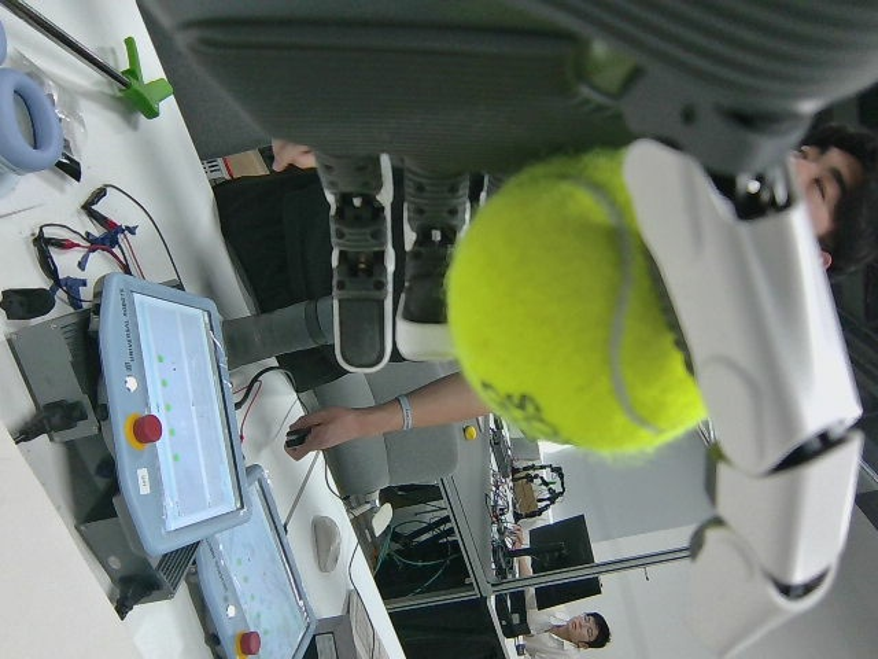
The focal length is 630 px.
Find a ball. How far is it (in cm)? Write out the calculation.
Pixel: (565, 339)
Endpoints: (515, 176), (602, 452)
Size in the image = sqrt((602 - 515)^2 + (452 - 176)^2) = 289 px
True size: about 5.3 cm
Depth = focal length * true size / size in the image = 630 * 5.3 / 289 = 11.6 cm
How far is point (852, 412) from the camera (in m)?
0.080
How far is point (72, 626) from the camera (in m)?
0.548
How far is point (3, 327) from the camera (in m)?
0.593
